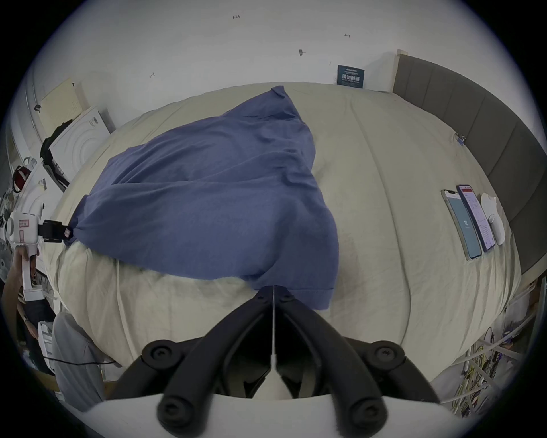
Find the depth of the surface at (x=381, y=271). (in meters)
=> About 0.144 m.
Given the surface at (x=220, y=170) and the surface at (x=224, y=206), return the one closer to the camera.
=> The surface at (x=224, y=206) is closer.
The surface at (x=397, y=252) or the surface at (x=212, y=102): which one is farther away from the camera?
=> It's the surface at (x=212, y=102).
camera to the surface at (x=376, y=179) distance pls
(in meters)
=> Maybe 0.213 m.
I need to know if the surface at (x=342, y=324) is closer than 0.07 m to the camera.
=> No
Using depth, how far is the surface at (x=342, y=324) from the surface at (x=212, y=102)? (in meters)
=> Around 0.729 m, point to point.
